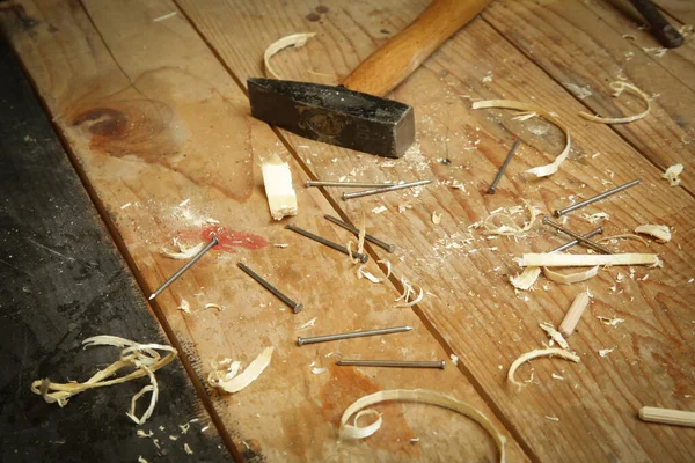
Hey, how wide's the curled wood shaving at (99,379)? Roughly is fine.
5 cm or so.
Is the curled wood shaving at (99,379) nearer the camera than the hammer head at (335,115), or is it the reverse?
The curled wood shaving.
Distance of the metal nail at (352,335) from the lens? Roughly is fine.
About 60 cm.
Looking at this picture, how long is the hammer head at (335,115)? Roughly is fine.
Somewhere around 10 cm.
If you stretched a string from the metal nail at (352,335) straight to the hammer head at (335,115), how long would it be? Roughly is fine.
Just about 16 cm.
